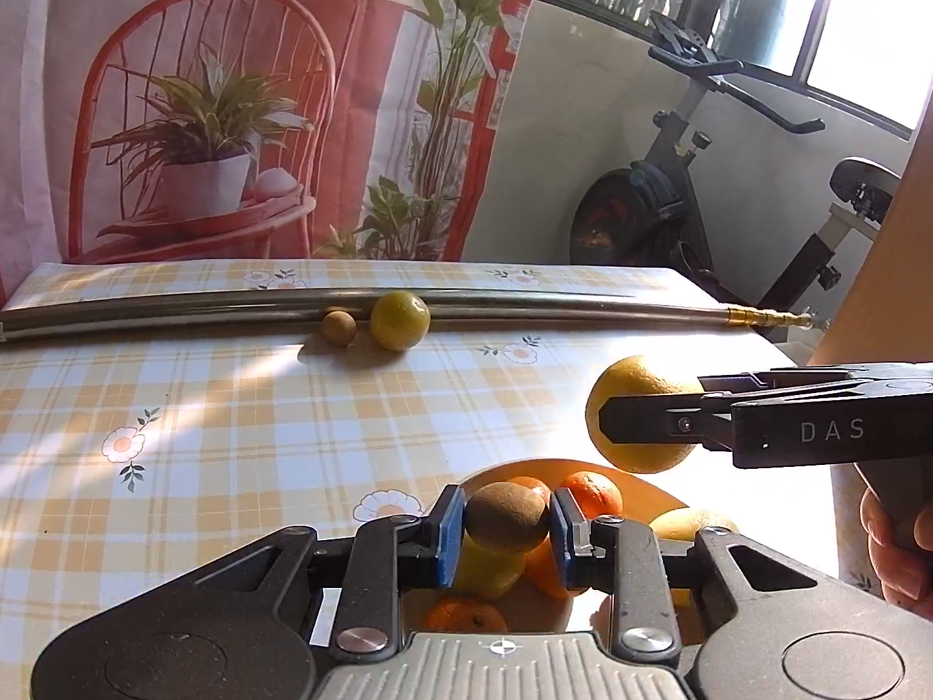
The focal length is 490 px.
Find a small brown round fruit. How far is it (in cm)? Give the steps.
Location: (507, 518)
Edges: (506, 482), (506, 553)
Size in the image = 553 - 482 = 71 px
Real size ≈ 2.1 cm
Depth = focal length * real size / size in the image = 490 * 2.1 / 71 = 14.5 cm
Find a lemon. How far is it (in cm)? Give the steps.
Location: (400, 320)
Edges: (374, 339), (423, 302)
Size in the image = sqrt((423 - 374)^2 + (339 - 302)^2) = 61 px
Real size ≈ 4.7 cm
Depth = focal length * real size / size in the image = 490 * 4.7 / 61 = 37.8 cm
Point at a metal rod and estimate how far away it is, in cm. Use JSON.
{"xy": [252, 305], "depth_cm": 34.4}
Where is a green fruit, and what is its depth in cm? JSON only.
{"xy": [486, 574], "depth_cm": 19.7}
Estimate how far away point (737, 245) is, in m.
1.281
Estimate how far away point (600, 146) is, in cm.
151.8
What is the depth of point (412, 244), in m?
1.009
